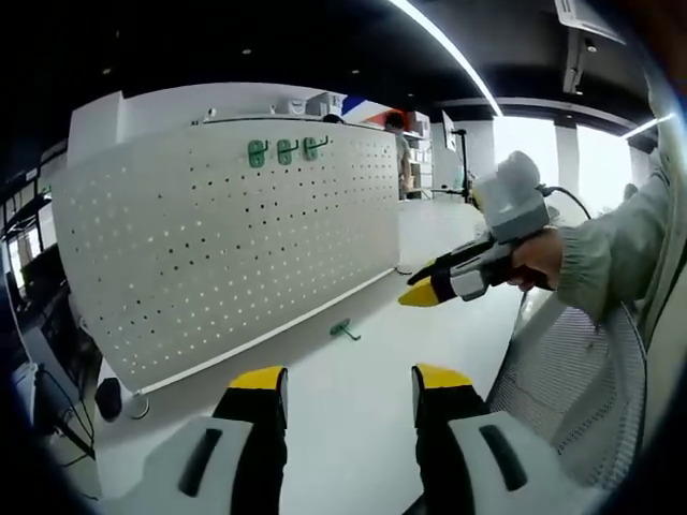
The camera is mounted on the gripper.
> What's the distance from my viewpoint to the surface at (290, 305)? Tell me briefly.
Approximately 0.411 meters.
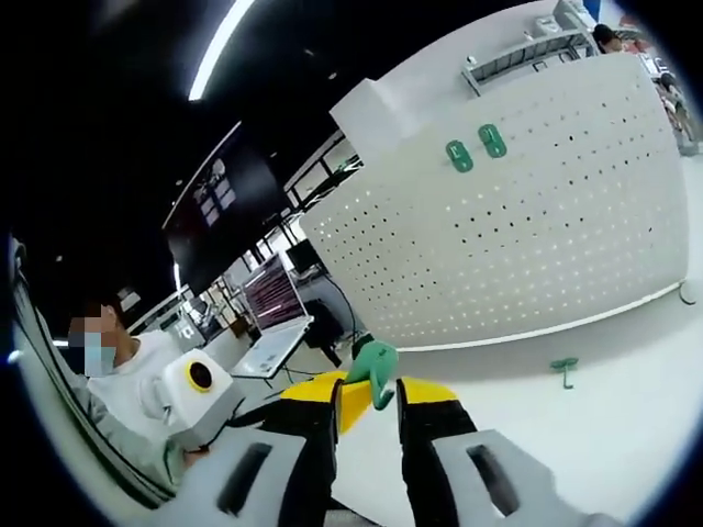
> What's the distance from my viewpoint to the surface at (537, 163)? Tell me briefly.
Approximately 0.204 meters.
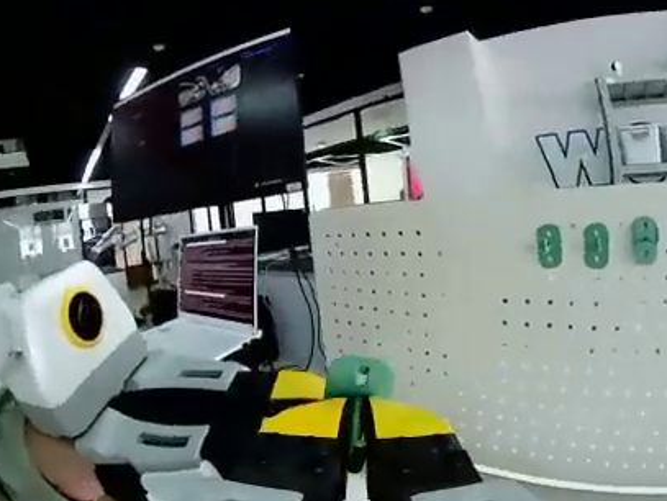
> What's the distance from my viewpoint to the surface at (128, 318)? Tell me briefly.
Approximately 0.154 meters.
